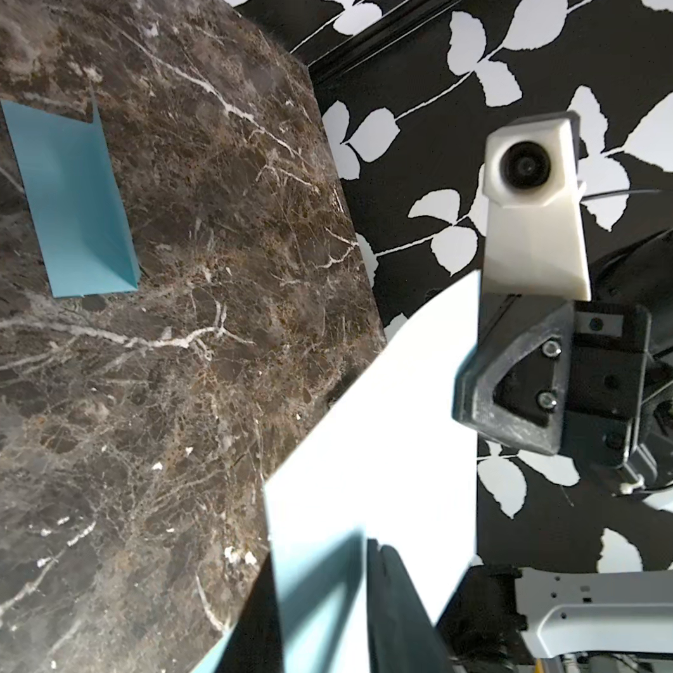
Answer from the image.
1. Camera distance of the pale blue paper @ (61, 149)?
28.5 cm
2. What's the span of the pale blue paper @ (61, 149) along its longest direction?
11.8 cm
